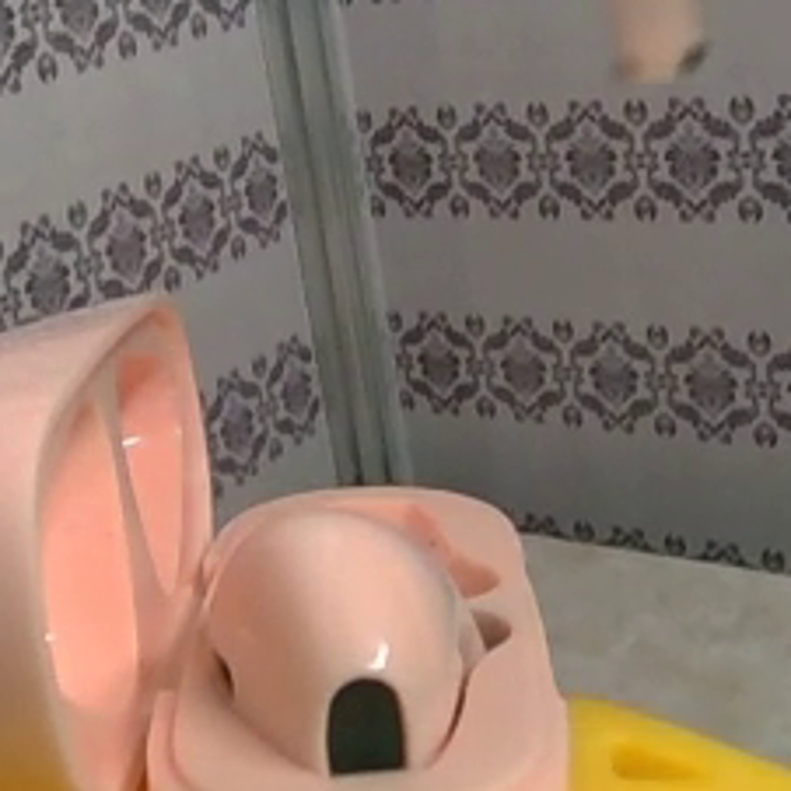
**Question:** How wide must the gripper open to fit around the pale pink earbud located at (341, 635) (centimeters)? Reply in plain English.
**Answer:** The pale pink earbud located at (341, 635) is roughly 1.4 cm across.

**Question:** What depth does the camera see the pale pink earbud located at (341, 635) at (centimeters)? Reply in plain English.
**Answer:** Measured from the camera, the pale pink earbud located at (341, 635) is 6.4 cm away.

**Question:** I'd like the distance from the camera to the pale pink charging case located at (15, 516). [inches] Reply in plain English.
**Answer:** The depth of the pale pink charging case located at (15, 516) is 2.4 in.

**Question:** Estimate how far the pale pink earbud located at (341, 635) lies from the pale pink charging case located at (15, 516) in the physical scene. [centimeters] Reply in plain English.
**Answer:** Between the pale pink charging case located at (15, 516) and the pale pink earbud located at (341, 635), the distance is 1.6 cm.

